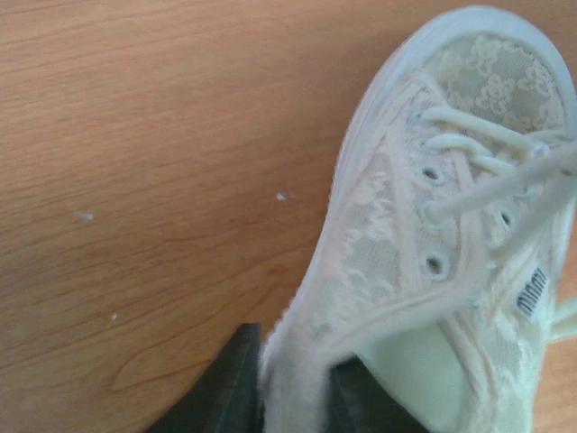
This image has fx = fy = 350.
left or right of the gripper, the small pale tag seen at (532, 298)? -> right
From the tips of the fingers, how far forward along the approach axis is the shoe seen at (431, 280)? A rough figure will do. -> about 1 cm
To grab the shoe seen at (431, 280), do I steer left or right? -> right
